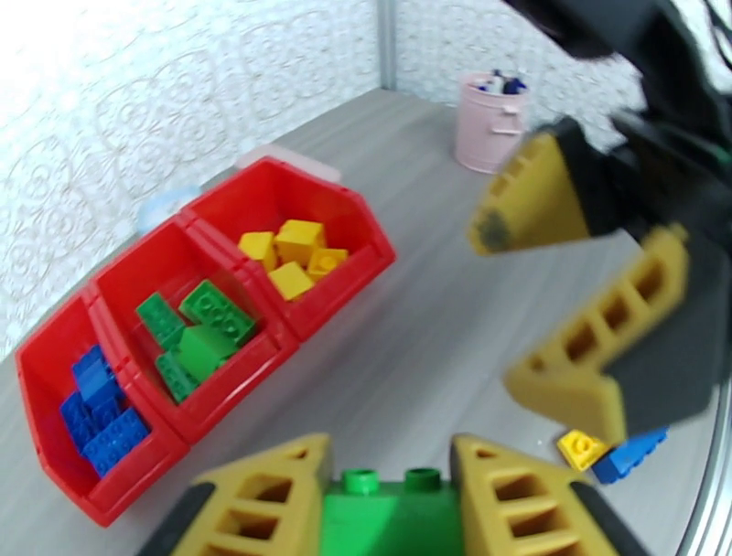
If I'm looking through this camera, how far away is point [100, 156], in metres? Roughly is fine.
That's 0.37 metres.
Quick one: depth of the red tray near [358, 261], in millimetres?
Somewhere near 330 millimetres.
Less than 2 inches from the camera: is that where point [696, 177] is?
no
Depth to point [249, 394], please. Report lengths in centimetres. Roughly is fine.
Estimated at 29 centimetres.
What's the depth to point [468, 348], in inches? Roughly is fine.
About 12 inches.
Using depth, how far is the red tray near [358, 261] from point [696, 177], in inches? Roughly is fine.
11 inches
